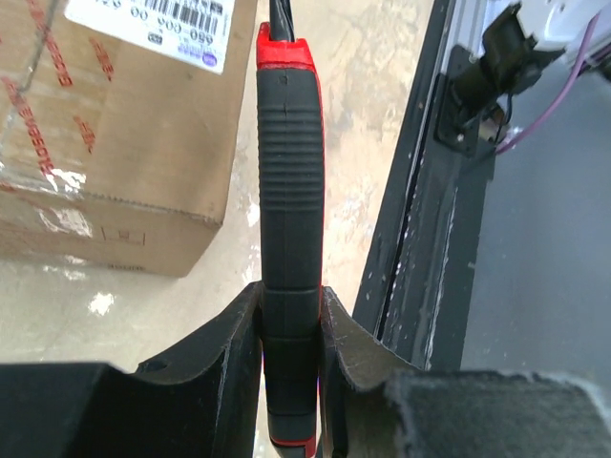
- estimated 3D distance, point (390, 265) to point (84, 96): 36.1 centimeters
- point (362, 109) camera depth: 49.4 centimeters
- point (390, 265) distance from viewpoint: 45.1 centimeters
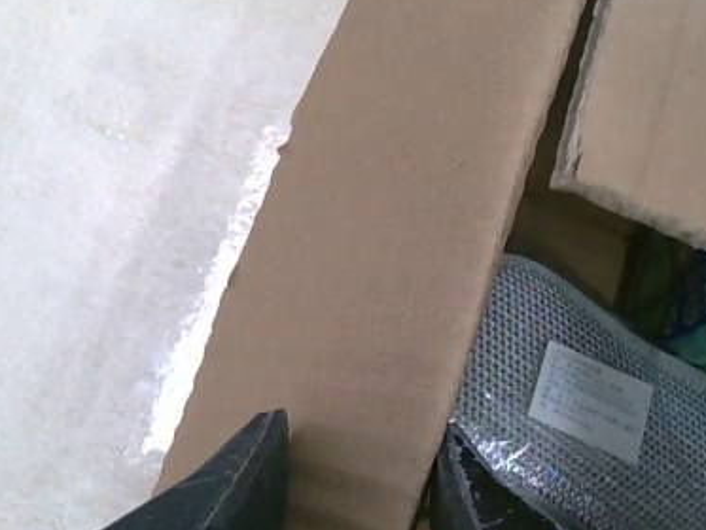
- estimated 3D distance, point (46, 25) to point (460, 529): 29.8 centimeters
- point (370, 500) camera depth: 13.1 centimeters
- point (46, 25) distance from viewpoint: 31.9 centimeters
